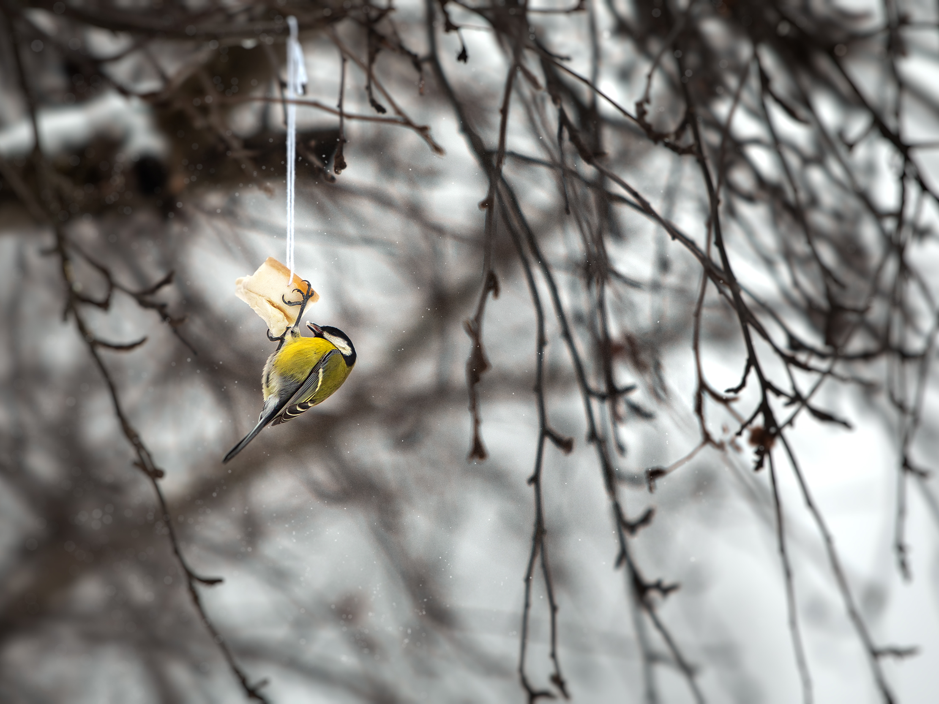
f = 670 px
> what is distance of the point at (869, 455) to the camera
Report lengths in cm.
Around 67.8 centimeters.
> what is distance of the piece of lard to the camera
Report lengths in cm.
Around 48.9 centimeters.
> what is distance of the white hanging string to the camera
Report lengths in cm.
Around 53.2 centimeters.
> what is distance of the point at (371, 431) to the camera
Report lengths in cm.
Around 55.4 centimeters.
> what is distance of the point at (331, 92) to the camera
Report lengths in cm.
Around 54.3 centimeters.
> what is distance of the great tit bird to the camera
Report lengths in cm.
Around 47.8 centimeters.
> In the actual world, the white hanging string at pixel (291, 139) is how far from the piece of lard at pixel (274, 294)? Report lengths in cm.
My estimate is 13.4 centimeters.
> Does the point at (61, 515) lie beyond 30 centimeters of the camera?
Yes
